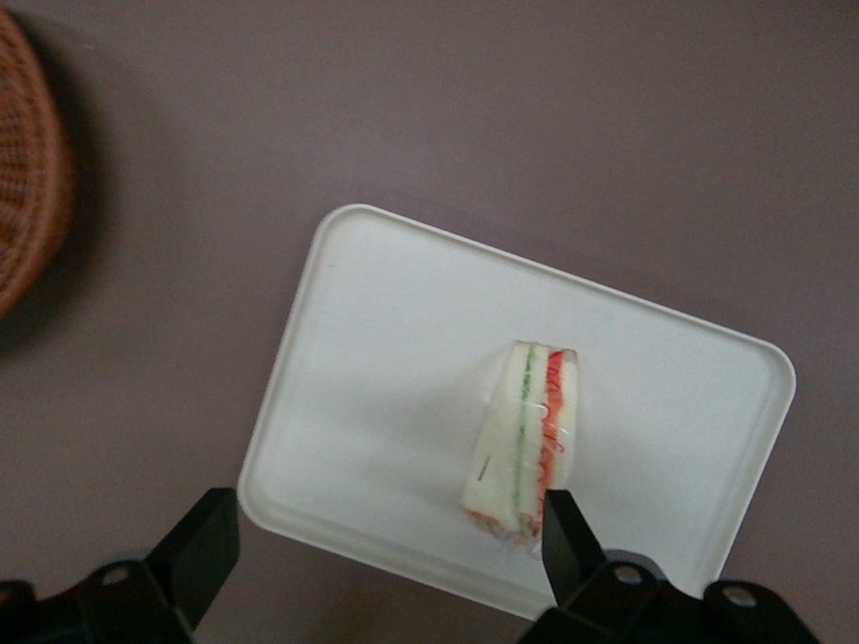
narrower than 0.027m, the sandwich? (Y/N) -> N
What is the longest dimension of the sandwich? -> close to 0.14m
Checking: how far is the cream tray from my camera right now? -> The camera is 0.40m from the cream tray.
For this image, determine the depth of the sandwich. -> I'd say 0.35m.
